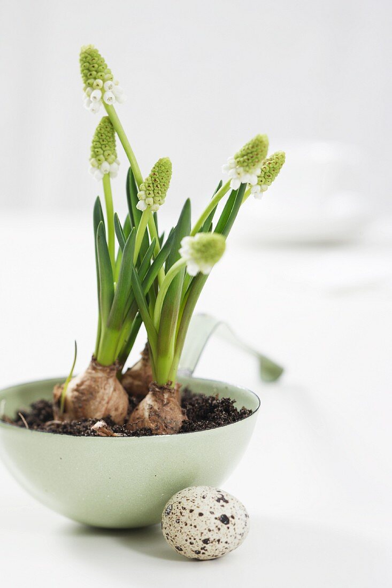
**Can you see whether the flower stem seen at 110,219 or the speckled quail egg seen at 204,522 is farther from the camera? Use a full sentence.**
Between the flower stem seen at 110,219 and the speckled quail egg seen at 204,522, the more distant from the lens is the flower stem.

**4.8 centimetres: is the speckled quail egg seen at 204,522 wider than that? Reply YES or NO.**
NO

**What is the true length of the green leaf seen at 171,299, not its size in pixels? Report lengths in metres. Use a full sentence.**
The estimated length of the green leaf seen at 171,299 is 0.071 metres.

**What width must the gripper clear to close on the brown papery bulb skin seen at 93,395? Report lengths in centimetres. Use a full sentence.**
The span of the brown papery bulb skin seen at 93,395 from edge to edge is 2.9 centimetres.

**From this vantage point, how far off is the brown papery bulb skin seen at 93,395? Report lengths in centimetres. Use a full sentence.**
The camera sees the brown papery bulb skin seen at 93,395 at a depth of 39.0 centimetres.

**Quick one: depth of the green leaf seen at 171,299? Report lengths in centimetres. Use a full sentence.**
The green leaf seen at 171,299 sits 37.3 centimetres from the camera.

